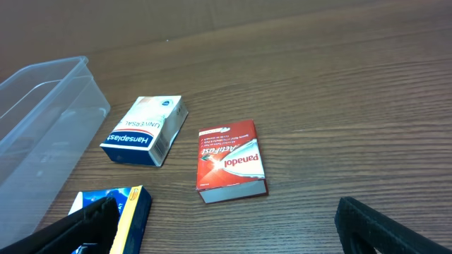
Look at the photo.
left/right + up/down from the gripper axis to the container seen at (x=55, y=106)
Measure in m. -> 0.224 meters to the left; 0.029 meters down
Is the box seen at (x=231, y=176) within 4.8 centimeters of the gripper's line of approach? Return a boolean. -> false
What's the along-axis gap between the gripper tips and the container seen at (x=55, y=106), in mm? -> about 210 millimeters
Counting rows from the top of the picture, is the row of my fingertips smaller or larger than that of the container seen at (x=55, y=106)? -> larger
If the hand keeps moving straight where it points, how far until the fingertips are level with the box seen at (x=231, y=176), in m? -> about 0.118 meters
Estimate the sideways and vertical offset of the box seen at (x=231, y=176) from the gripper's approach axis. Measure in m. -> 0.007 meters to the right; 0.071 meters down
